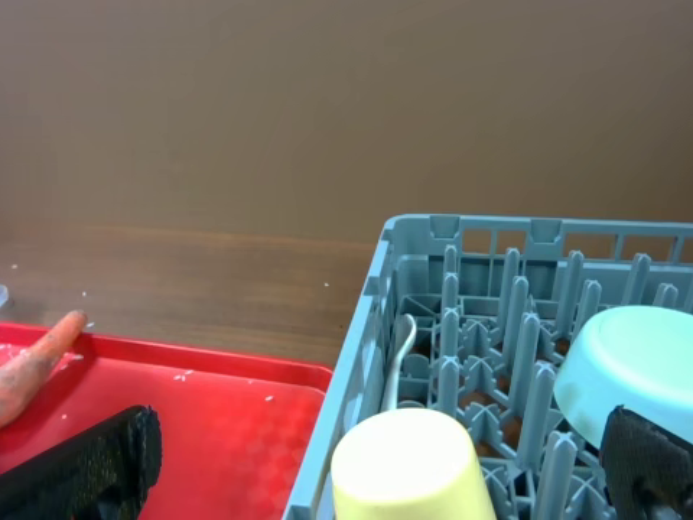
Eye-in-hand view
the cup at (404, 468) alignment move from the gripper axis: right by 0.9cm / down by 7.0cm
